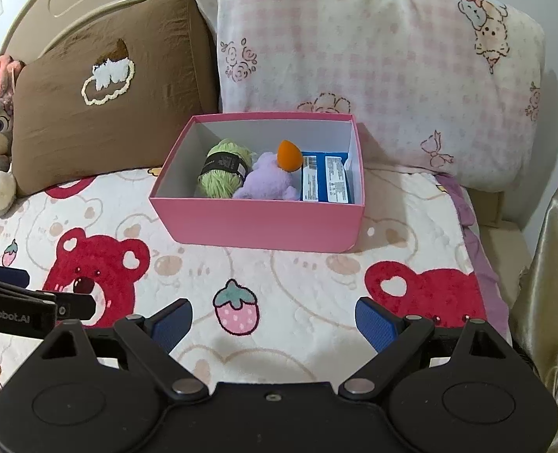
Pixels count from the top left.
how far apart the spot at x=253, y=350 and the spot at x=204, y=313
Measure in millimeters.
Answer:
89 millimeters
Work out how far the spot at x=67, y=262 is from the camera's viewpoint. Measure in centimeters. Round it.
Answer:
44 centimeters
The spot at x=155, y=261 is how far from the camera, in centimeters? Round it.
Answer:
44 centimeters
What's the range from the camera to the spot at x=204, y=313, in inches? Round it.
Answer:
15 inches
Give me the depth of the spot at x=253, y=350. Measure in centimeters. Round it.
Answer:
34 centimeters
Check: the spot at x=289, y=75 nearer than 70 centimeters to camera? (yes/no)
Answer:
Yes
